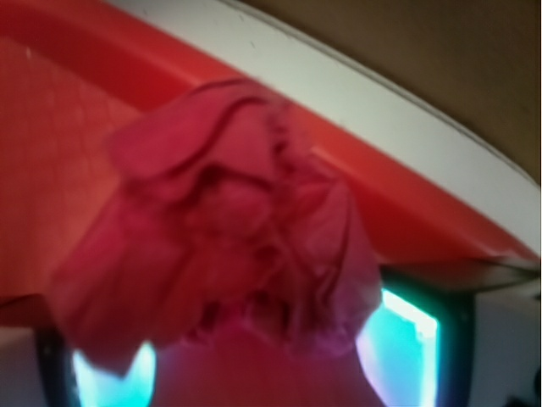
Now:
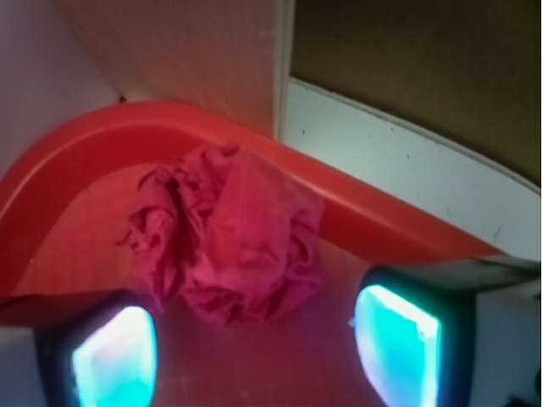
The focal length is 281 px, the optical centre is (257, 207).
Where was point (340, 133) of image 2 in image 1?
[182, 16]
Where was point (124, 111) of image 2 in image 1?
out of view
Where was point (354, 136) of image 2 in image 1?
[197, 20]
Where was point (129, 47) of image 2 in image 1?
out of view
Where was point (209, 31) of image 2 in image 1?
out of view
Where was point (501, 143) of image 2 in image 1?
[350, 30]
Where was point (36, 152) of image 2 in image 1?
out of view
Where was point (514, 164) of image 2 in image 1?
[369, 60]
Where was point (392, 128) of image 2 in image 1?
[242, 17]
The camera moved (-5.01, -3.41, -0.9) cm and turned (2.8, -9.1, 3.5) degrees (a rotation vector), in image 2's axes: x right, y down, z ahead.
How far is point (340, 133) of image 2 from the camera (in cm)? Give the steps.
Same point in image 1: (182, 16)
Lens distortion: too large to triangulate
Estimated depth ≈ 11.6 cm
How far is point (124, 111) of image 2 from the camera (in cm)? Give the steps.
Same point in image 1: out of view, so can't triangulate
Estimated depth ≈ 10.2 cm
